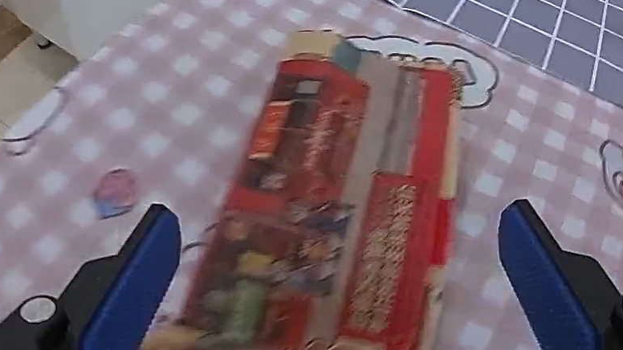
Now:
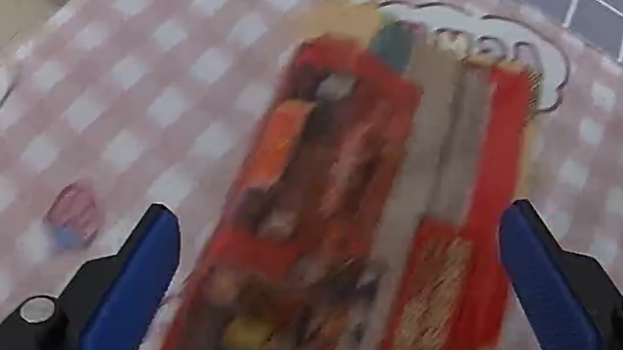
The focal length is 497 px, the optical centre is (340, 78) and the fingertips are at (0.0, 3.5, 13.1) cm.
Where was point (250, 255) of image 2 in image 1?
[256, 204]
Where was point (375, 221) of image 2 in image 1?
[343, 174]
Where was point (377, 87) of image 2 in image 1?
[338, 85]
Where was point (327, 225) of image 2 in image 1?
[309, 179]
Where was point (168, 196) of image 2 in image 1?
[188, 175]
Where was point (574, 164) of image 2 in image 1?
[504, 143]
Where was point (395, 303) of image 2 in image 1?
[362, 230]
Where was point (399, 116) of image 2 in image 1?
[355, 103]
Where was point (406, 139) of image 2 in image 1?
[361, 118]
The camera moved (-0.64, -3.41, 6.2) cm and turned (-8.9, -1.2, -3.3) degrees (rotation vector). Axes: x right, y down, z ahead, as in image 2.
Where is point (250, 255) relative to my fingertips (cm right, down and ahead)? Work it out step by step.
Same point in image 1: (256, 204)
Lens distortion: small
With the camera's turn undone = (256, 204) rotated by (8.9, 1.2, 3.3) degrees = (264, 120)
Parallax in y = 120 - 255 = -135 px
Pixels from centre = 120 - 78 = 42 px
Depth = (focal length · move down - pixels from centre · move ahead) / parallax = (497 · (-3.41) - 42 · 6.2) / (-135) = (-1694.77 - 260.4) / (-135) = -1955.17 / (-135) = 14.5 cm
Right of the camera ≈ -2.7 cm
Down from the camera ≈ 5.4 cm
Offset = (right, down, depth) - fingertips = (-2.7, 5.4, 14.5) - (0.0, 3.5, 13.1) = (-2.7, 1.9, 1.4) cm
Is that point where the fingertips would close? no
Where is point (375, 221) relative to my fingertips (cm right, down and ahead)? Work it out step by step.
Same point in image 1: (343, 174)
Lens distortion: small
With the camera's turn undone = (343, 174) rotated by (8.9, 1.2, 3.3) degrees = (350, 96)
Parallax in y = 96 - 221 = -125 px
Pixels from centre = 96 - 78 = 18 px
Depth = (focal length · move down - pixels from centre · move ahead) / parallax = (497 · (-3.41) - 18 · 6.2) / (-125) = (-1694.77 - 111.6) / (-125) = -1806.37 / (-125) = 14.5 cm
Right of the camera ≈ 1.1 cm
Down from the camera ≈ 4.3 cm
Offset = (right, down, depth) - fingertips = (1.1, 4.3, 14.5) - (0.0, 3.5, 13.1) = (1.1, 0.8, 1.4) cm
Is that point where the fingertips would close? maybe
